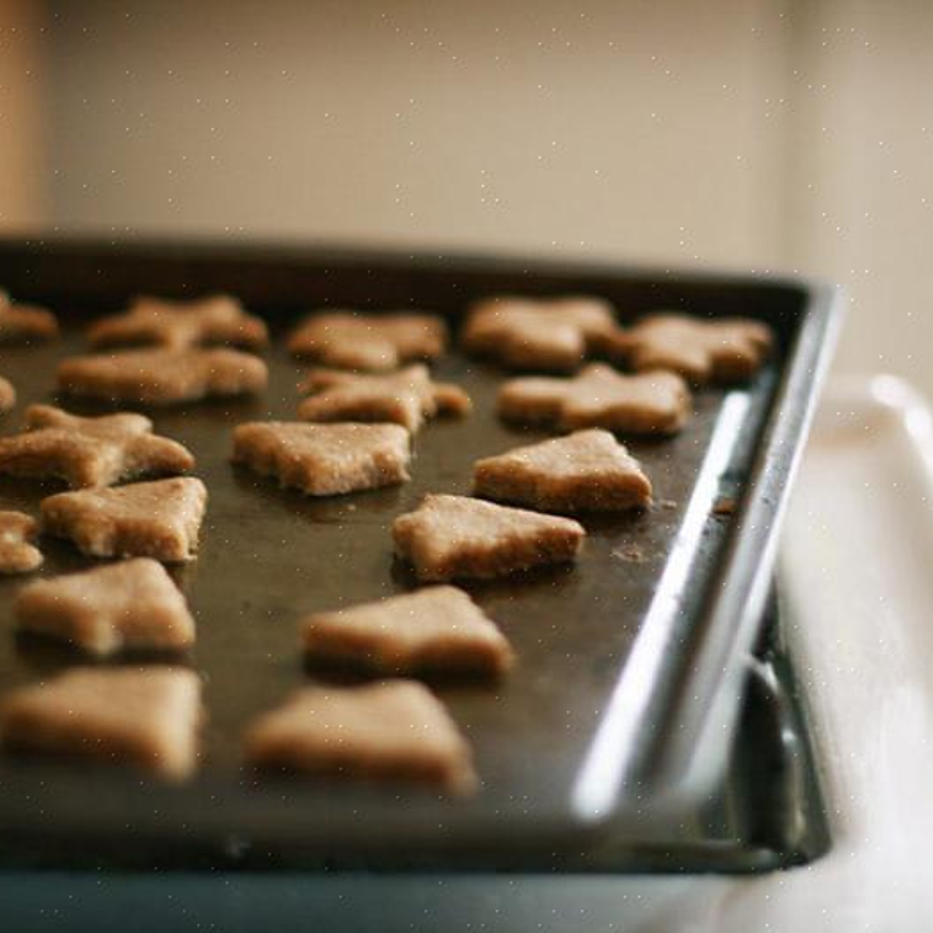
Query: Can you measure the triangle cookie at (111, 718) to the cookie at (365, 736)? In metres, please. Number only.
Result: 0.060
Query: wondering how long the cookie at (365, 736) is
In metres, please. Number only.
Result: 0.052
